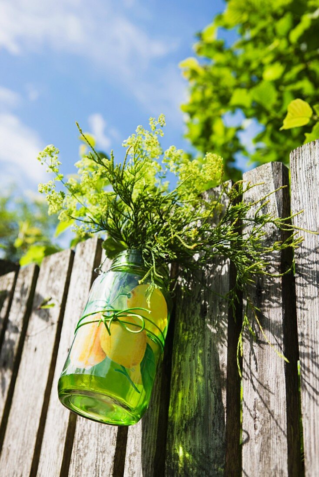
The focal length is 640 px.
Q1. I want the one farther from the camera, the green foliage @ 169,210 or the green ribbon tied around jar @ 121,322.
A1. The green foliage.

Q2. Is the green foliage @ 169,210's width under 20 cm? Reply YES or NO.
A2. NO.

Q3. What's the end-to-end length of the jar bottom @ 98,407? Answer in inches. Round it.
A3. 3 in.

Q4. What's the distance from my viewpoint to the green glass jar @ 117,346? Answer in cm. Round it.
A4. 64 cm.

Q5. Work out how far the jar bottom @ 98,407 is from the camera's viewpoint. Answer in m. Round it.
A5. 0.65 m.

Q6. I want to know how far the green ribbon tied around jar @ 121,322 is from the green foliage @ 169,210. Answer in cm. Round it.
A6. 16 cm.

